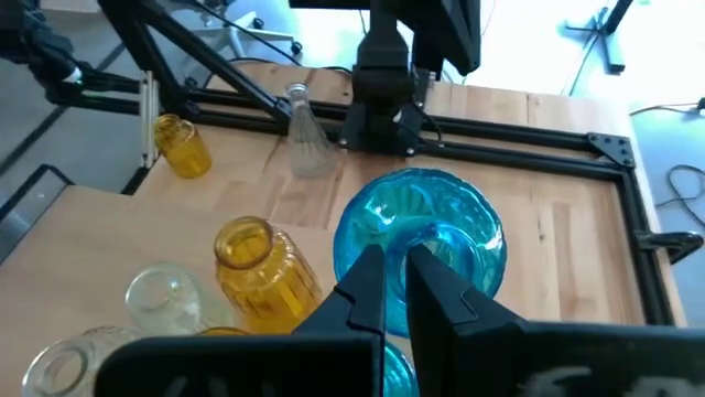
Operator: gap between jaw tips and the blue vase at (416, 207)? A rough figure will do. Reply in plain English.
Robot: The distance separating the blue vase at (416, 207) from the fingertips is 2 centimetres.
